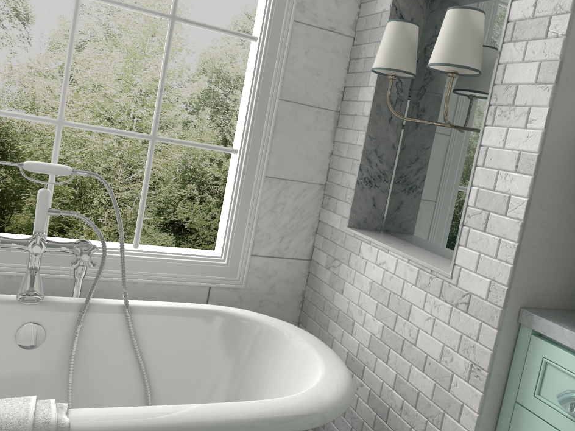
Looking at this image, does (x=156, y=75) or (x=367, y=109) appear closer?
(x=367, y=109)

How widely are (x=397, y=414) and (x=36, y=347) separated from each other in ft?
4.41

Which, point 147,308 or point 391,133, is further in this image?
point 391,133

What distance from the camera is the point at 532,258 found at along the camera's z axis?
1634 mm

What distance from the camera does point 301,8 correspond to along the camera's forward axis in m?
2.44

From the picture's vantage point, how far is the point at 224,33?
2353 millimetres

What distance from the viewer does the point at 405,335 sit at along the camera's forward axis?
2.02m

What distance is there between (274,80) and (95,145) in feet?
17.0

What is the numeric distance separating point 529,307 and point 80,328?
156 centimetres

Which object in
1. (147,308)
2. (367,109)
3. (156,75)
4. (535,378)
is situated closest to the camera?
(535,378)

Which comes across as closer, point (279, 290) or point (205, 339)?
point (205, 339)

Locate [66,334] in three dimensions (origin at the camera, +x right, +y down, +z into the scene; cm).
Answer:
(-83, 44, 203)

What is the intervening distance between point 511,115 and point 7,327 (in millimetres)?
1861

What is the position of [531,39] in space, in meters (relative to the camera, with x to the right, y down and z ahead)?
(0.74, -0.53, 1.62)

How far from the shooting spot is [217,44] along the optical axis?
7354 millimetres

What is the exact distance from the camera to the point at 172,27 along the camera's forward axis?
226 centimetres

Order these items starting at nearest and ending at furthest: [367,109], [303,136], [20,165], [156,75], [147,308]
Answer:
[20,165]
[147,308]
[367,109]
[303,136]
[156,75]

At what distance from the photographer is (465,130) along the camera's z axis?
2.09m

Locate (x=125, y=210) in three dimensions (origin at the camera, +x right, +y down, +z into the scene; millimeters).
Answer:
(-2215, -63, 7337)

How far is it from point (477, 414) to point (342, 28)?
1.75 meters

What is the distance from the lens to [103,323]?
209 centimetres

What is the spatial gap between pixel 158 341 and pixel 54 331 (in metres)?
0.39

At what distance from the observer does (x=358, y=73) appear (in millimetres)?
2504
